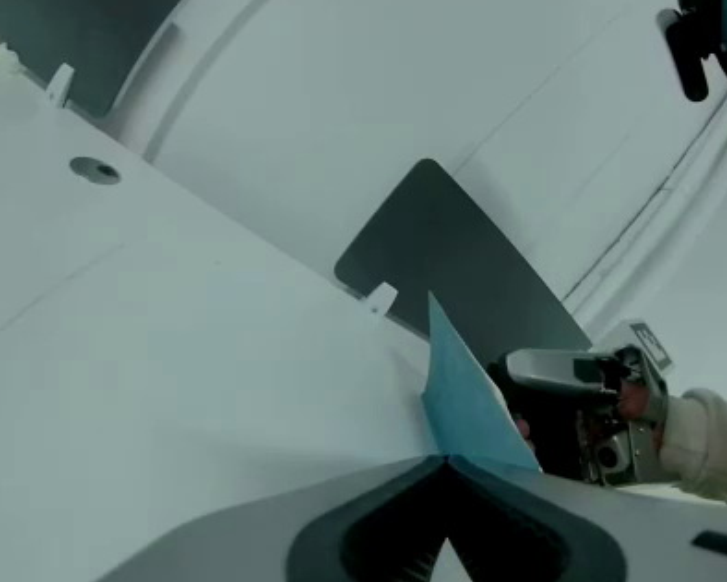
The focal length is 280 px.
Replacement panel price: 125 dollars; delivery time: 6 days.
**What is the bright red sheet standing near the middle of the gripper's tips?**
The sheet is blue, not red.

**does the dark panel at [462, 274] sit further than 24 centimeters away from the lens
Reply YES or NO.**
YES.

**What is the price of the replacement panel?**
125 dollars

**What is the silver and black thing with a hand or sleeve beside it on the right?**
It looks like a hand-held gripper device, with a person's hand and pale sleeve next to it.

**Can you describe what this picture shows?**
A gripper's jaws are at a thin blue sheet above a white surface, with dark grey panels held by small white clips and another hand-held device at the right.

